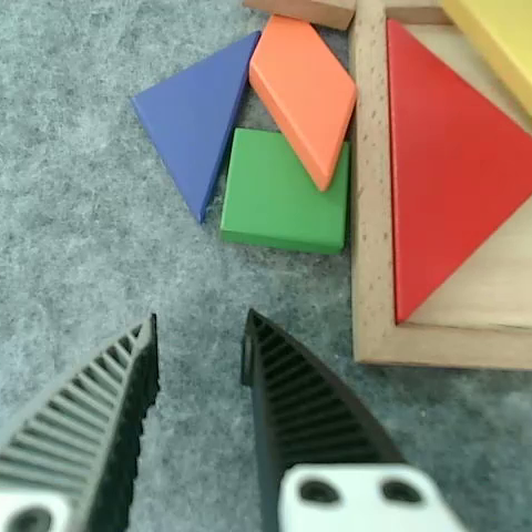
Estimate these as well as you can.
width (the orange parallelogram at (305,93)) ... 25 mm
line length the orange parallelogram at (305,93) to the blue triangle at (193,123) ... 34 mm
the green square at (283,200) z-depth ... 141 mm
